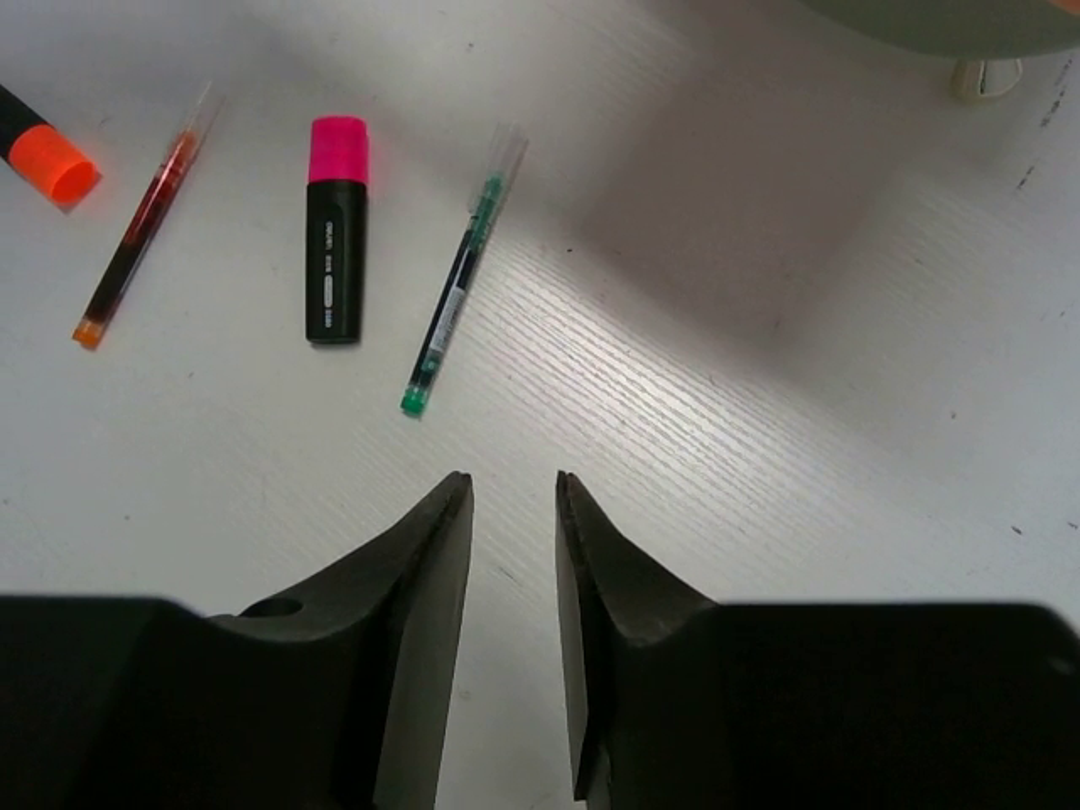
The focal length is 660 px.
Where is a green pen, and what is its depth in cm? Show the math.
Position in the image: (508, 147)
Edge pixels: (414, 415), (515, 127)
Size in pixels = sqrt((515 - 414)**2 + (415 - 127)**2) = 305 px
Real size ~ 14.5 cm
Distance from the camera = focal length * real size / size in pixels = 660 * 14.5 / 305 = 31.4 cm
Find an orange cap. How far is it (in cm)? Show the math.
Position in the image: (43, 156)
Edge pixels: (35, 185), (71, 144)
Size in pixels = sqrt((71 - 35)**2 + (185 - 144)**2) = 55 px
Real size ~ 2.6 cm
Distance from the camera = focal length * real size / size in pixels = 660 * 2.6 / 55 = 31.2 cm
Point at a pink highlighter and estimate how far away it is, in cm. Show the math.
Position in the image: (334, 169)
Edge pixels: (332, 344), (340, 118)
Size in pixels = sqrt((340 - 332)**2 + (344 - 118)**2) = 226 px
Real size ~ 10.6 cm
Distance from the camera = focal length * real size / size in pixels = 660 * 10.6 / 226 = 31.0 cm
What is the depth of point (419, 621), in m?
0.090
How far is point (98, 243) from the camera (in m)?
0.319
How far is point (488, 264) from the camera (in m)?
0.302
